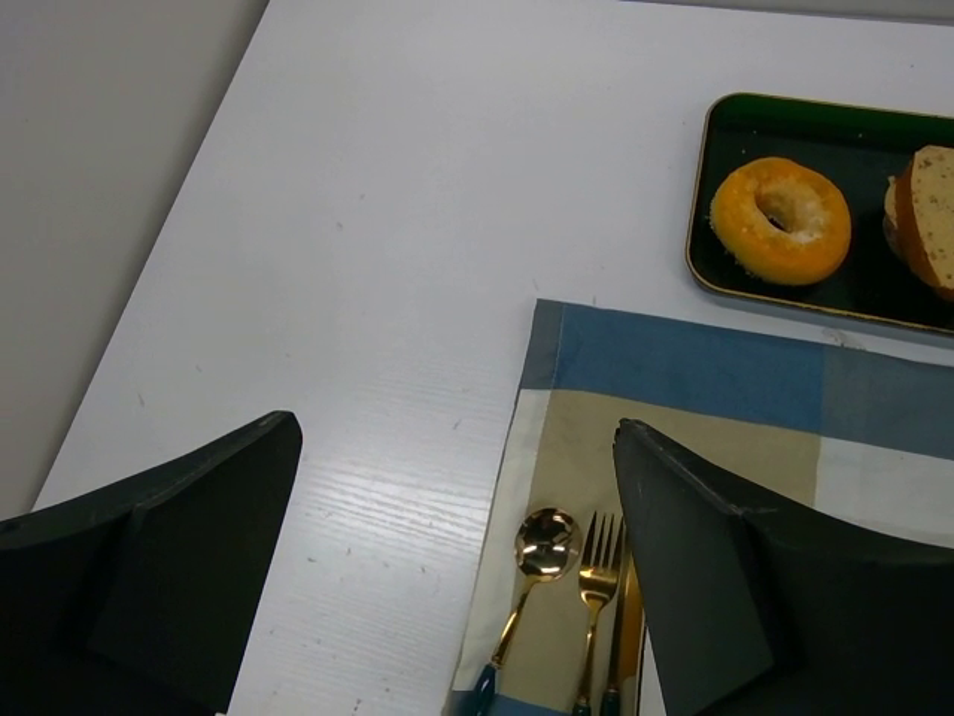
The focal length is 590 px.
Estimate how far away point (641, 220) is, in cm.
45.4
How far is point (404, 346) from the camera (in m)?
0.437
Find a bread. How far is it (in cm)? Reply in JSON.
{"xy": [932, 217], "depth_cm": 37.8}
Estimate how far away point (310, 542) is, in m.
0.393
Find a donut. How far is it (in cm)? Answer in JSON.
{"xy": [780, 220], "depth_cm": 41.9}
